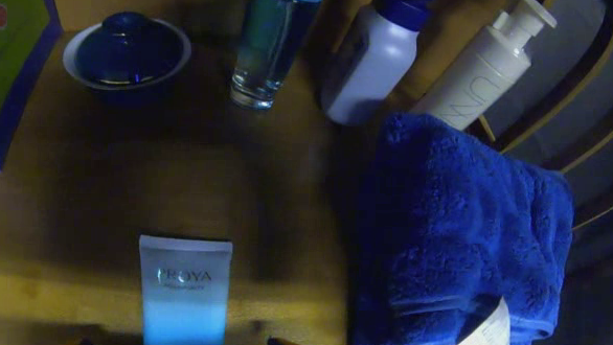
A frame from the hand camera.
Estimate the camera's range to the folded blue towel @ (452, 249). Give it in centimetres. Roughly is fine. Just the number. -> 14
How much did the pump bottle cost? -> The photo can't tell me what the pump bottle cost.
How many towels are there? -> One towel
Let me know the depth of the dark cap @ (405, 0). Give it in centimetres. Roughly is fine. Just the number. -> 16
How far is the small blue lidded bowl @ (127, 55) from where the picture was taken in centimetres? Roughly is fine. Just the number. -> 16
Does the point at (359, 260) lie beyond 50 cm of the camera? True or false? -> false
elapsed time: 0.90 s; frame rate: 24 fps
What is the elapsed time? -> 0.90 s
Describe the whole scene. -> A dimly lit wooden surface holds a lidded bowl, several bottles and a pale tube. A blue towel lies on the right, near a white pump bottle. Curved wooden slats, like those of a chair, are visible at the right edge.
